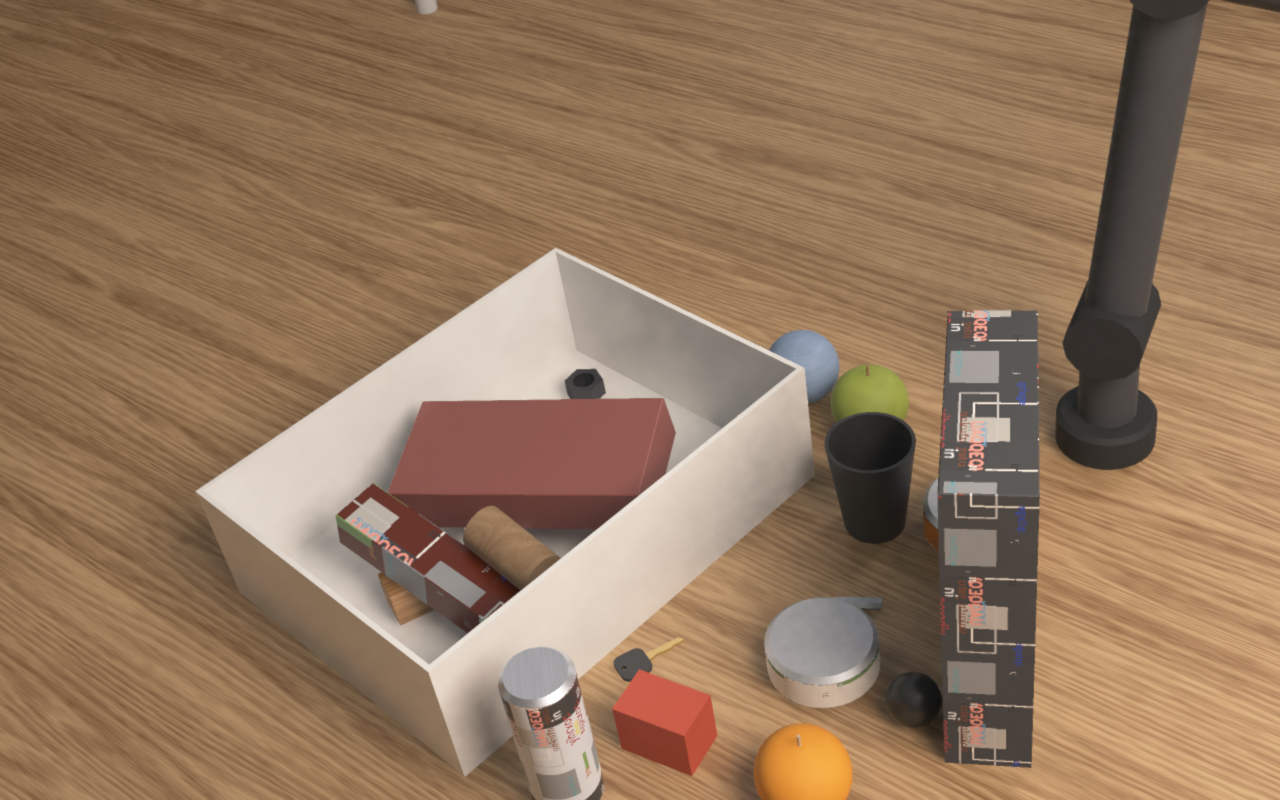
How far does the can at (822, 652) sit from the spot at (194, 507)? Roughly is fine. Answer: 0.6 metres.
Tell me the distance between the spot at (203, 794) and the spot at (175, 271). Roughly is fine. Answer: 0.7 metres.
Is it the case that the box at (533, 459) is closer to the camera than the ball at (913, 699)? Yes or no? Answer: No.
Quick check: how far is the ball at (913, 699) from the nut at (585, 384)? Roughly is fine. Answer: 0.5 metres.
depth of the nut at (585, 384)
Roughly is fine. Answer: 1.5 metres.
Range to the can at (822, 652)? Roughly is fine. Answer: 1.2 metres.
